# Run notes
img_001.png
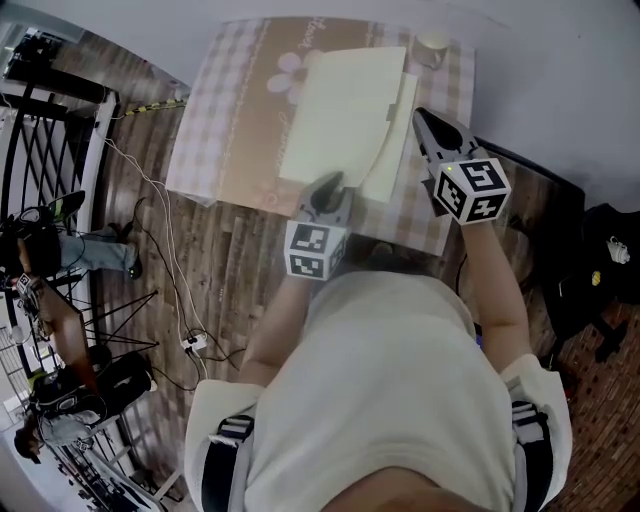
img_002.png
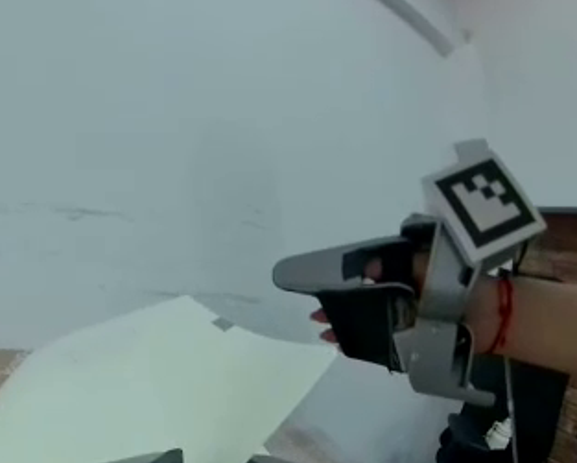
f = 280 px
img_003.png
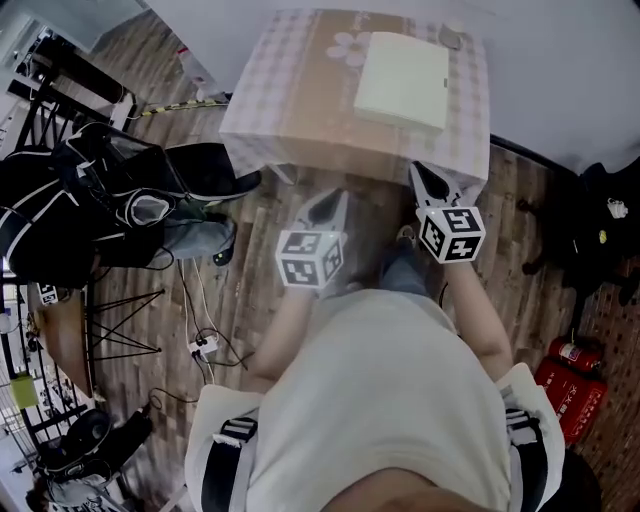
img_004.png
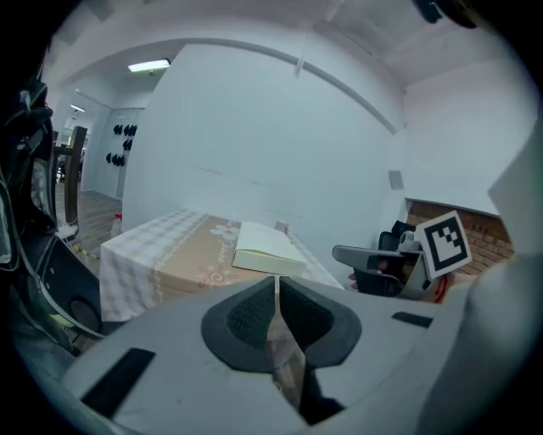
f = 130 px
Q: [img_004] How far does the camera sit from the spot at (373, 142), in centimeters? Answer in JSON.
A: {"result_cm": 93.2}
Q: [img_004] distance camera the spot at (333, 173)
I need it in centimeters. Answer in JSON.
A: {"result_cm": 91.9}
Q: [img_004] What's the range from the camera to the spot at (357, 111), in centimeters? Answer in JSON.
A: {"result_cm": 83.9}
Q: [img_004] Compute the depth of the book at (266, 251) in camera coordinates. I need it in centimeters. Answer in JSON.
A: {"result_cm": 40.4}
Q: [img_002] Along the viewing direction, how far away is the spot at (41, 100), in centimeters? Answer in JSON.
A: {"result_cm": 42.2}
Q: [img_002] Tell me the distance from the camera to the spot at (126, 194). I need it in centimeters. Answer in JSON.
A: {"result_cm": 50.0}
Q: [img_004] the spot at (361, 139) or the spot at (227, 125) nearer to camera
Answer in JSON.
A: {"result": "spot at (227, 125)"}
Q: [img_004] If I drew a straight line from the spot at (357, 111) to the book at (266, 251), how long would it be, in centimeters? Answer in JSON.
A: {"result_cm": 139.0}
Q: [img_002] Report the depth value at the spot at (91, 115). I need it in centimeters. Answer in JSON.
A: {"result_cm": 47.6}
